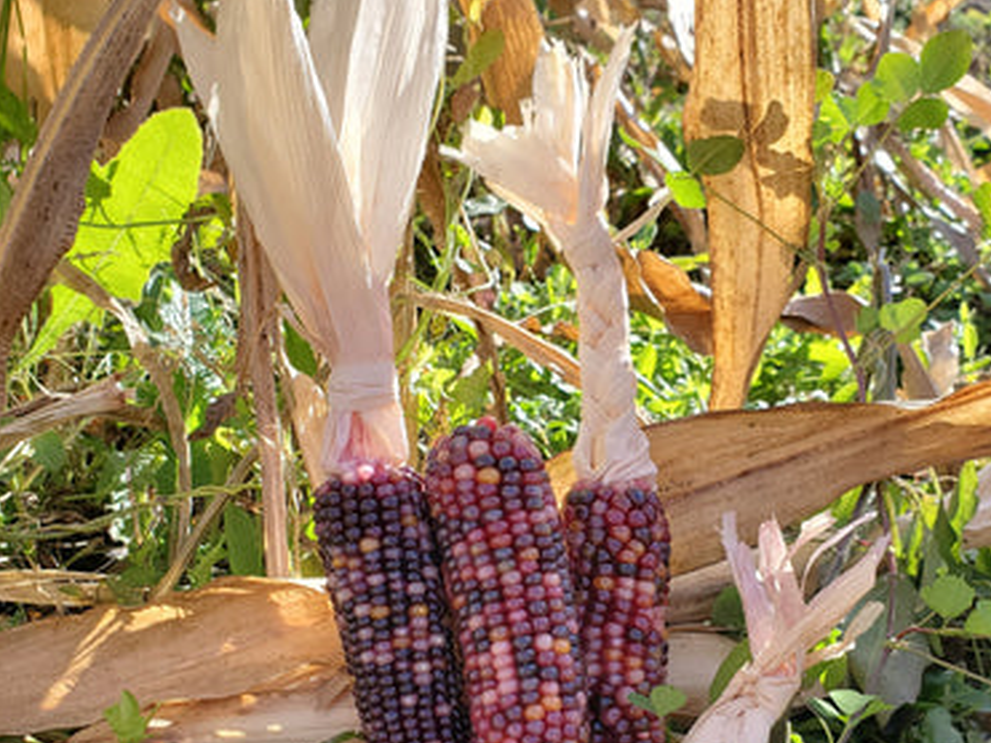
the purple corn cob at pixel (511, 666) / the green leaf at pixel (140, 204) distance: 0.223 m.
